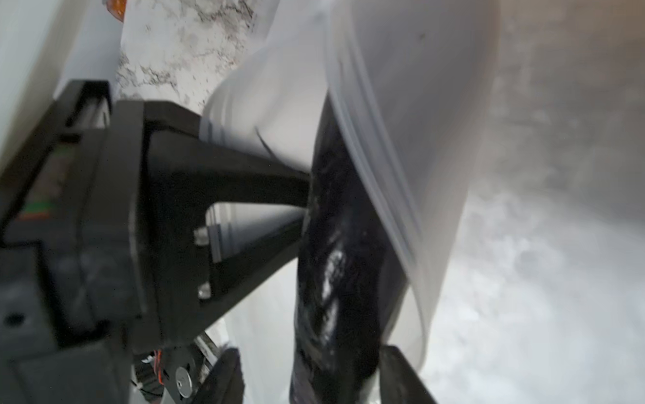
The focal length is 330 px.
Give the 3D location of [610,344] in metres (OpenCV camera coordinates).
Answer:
(0.132, 0.061, 0.164)

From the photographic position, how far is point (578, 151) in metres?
0.17

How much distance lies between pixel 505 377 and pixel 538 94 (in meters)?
0.14

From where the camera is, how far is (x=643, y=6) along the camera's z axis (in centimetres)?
15.0

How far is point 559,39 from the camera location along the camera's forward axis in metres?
0.17

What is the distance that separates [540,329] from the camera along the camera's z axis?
0.588 feet

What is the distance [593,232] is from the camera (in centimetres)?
16.5

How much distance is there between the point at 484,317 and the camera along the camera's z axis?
19.4 cm

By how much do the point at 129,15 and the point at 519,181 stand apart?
20.42 inches

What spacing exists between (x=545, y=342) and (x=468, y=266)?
1.86 inches

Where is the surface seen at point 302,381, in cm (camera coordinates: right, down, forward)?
(-0.6, 4.7, 9.5)

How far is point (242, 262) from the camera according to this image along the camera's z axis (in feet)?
0.36

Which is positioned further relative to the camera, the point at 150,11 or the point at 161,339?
the point at 150,11

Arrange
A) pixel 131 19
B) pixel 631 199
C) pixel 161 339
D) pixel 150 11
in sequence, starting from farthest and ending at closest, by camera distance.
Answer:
pixel 131 19
pixel 150 11
pixel 631 199
pixel 161 339

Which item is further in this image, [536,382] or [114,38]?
[114,38]

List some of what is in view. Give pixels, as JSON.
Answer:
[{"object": "limp zip-top bag", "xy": [413, 42]}]

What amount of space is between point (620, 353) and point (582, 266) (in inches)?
1.48

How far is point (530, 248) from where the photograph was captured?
0.18m
